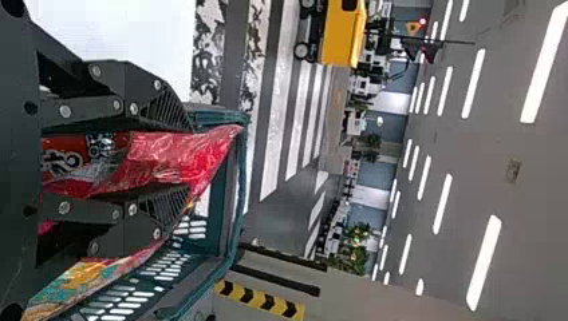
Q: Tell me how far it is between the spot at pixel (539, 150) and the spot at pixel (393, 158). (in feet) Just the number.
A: 36
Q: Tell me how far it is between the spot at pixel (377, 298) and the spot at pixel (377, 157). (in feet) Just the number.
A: 37
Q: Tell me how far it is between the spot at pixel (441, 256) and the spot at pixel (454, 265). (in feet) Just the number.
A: 2
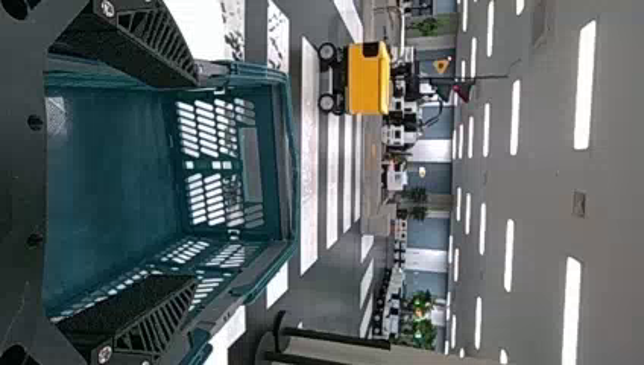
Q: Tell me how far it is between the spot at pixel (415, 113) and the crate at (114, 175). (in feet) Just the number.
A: 32
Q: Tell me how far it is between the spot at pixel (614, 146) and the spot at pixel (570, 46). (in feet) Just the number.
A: 5
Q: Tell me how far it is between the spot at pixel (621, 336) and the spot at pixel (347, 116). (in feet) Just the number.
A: 12
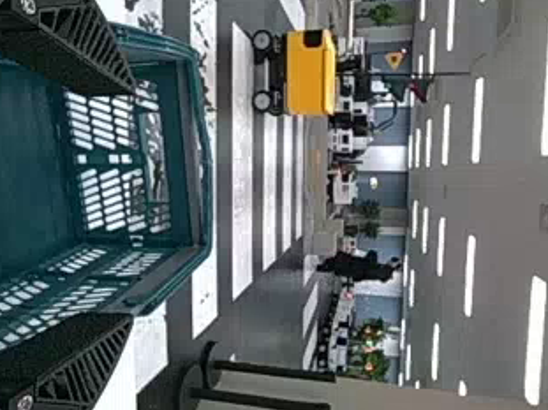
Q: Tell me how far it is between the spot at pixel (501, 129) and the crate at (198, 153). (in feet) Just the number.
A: 18
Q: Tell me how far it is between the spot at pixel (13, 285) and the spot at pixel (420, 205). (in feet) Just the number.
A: 39
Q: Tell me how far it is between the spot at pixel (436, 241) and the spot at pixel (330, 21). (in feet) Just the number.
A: 18
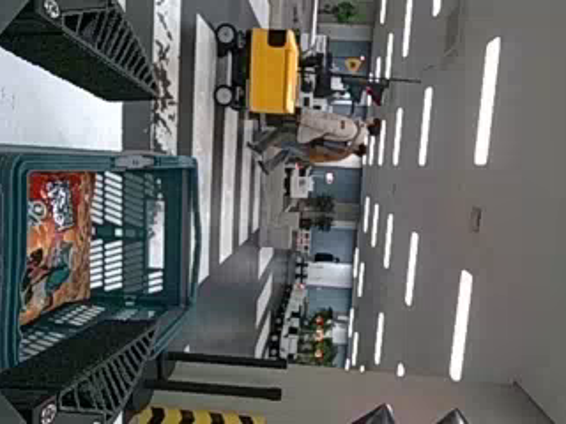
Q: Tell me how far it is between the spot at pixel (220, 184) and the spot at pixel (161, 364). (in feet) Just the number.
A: 6
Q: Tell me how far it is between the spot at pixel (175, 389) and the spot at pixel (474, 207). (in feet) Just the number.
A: 11
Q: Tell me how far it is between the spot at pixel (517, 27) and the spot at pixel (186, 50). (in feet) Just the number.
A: 10
